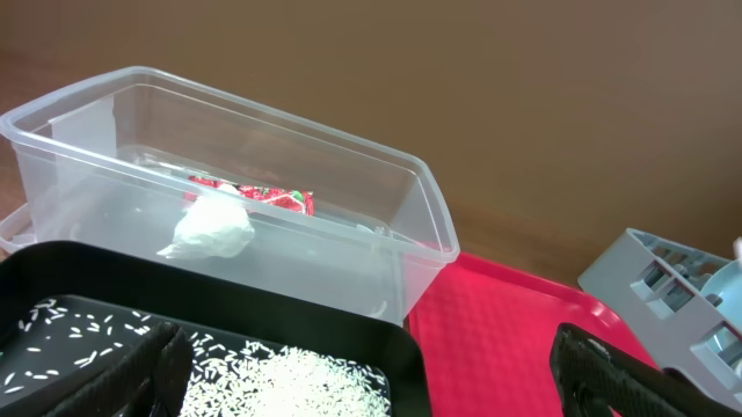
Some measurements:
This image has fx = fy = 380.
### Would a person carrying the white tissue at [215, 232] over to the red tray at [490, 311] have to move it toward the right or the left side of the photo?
right

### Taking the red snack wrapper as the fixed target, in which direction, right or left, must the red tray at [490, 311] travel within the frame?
left

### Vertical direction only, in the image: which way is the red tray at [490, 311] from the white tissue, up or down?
down

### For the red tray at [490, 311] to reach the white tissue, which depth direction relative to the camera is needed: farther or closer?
closer

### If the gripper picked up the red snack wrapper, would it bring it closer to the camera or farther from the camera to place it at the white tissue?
closer

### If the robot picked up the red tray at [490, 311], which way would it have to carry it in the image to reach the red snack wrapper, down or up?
up

